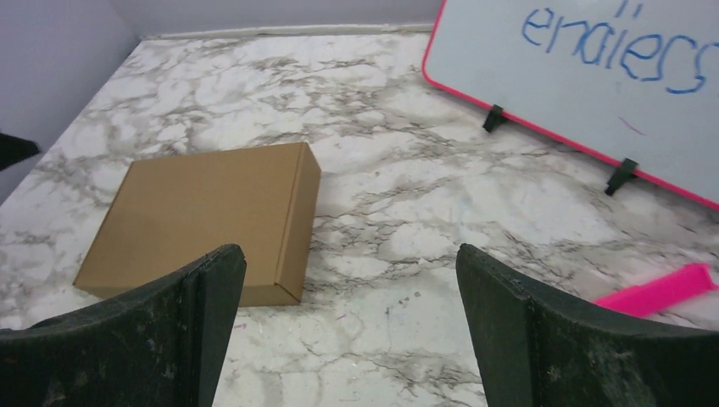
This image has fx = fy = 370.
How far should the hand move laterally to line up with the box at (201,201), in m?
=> Left: 0.185 meters.
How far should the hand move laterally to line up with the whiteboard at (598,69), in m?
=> Right: 0.249 meters.
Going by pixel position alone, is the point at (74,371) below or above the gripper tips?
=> Below.
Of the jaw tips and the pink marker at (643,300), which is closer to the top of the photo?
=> The jaw tips.
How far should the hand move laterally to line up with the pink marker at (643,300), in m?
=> Right: 0.253 meters.
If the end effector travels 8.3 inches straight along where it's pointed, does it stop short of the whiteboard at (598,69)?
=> Yes.
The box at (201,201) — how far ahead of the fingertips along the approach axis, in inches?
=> 8.0 inches.
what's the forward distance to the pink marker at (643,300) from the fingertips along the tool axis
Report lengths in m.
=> 0.060 meters.
